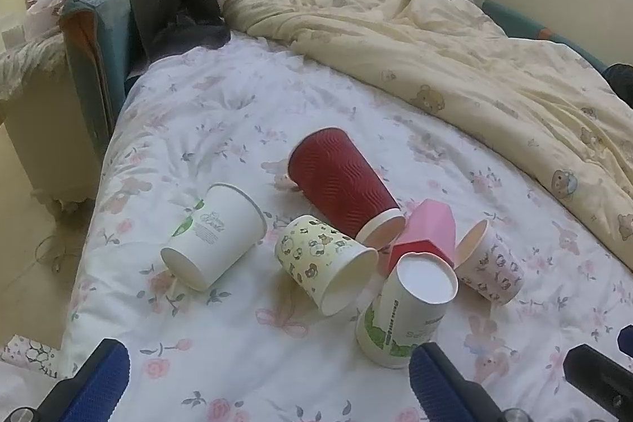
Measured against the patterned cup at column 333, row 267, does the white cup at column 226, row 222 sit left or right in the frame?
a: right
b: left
b: left
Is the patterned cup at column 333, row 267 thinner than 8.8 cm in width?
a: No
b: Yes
b: Yes
